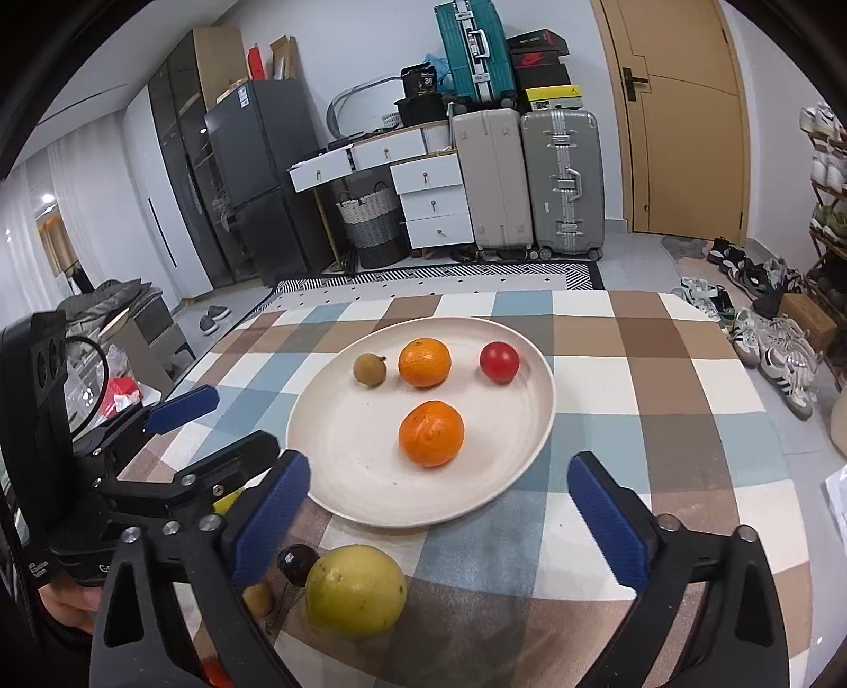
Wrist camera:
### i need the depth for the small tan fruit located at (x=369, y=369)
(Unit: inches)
about 10.5 in

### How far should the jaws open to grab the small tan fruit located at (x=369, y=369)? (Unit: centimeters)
about 2.9 cm

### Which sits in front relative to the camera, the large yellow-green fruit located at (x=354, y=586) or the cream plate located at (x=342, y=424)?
the large yellow-green fruit

